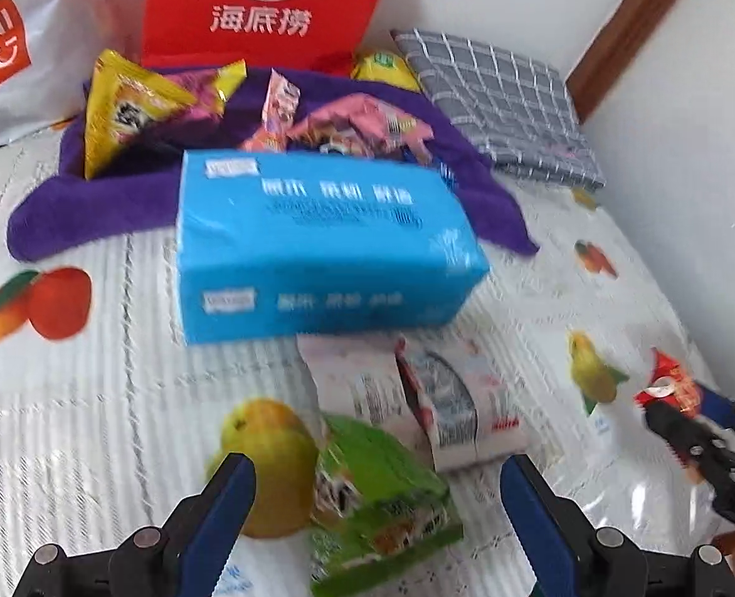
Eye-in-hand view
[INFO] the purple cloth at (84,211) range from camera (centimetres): 17.8
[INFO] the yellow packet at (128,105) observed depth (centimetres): 17.9
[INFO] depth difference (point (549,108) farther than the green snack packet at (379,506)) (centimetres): 41.5
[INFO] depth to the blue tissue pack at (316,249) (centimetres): 16.2
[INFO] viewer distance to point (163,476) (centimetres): 13.5
